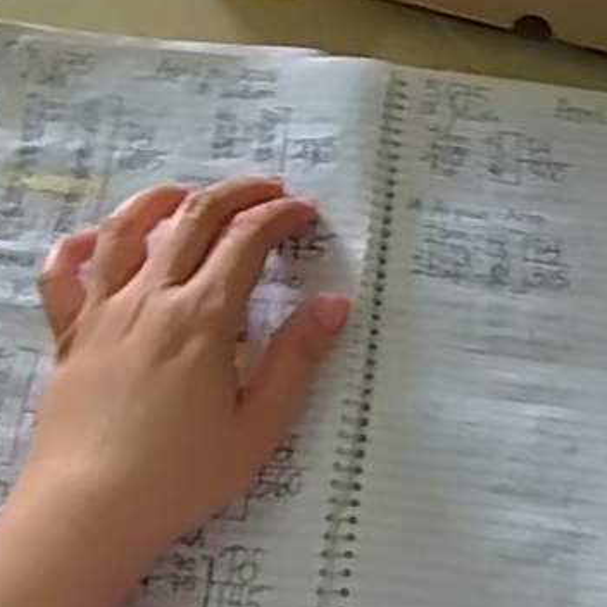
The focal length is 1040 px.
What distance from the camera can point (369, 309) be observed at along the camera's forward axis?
16.92 inches

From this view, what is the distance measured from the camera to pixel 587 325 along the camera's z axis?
430 mm

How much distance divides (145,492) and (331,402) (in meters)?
0.080

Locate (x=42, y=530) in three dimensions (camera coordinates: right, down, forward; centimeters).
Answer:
(-8.8, 7.6, 37.3)

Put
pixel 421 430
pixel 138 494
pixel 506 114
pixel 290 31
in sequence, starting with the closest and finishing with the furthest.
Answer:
pixel 138 494 < pixel 421 430 < pixel 506 114 < pixel 290 31

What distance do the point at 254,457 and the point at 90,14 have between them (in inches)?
10.42

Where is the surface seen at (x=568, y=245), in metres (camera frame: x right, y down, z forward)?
(0.114, -0.025, 0.442)

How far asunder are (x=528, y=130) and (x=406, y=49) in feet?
0.305

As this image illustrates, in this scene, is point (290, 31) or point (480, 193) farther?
point (290, 31)

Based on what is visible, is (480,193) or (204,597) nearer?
(204,597)

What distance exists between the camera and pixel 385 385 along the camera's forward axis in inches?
16.56

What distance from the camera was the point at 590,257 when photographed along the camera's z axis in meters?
0.439

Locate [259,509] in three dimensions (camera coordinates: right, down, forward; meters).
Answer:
(-0.016, 0.076, 0.408)

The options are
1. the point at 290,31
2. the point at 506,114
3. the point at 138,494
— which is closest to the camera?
the point at 138,494

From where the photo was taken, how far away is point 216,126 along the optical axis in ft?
1.551

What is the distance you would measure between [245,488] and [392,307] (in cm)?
9.3

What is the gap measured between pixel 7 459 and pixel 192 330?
0.316 feet

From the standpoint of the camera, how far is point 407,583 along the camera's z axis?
389mm

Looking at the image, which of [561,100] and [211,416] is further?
[561,100]

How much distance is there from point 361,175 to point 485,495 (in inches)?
5.63

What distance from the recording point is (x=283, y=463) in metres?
0.410

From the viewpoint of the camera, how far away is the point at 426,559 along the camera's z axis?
1.287 ft

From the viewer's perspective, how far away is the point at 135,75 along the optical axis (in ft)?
1.602
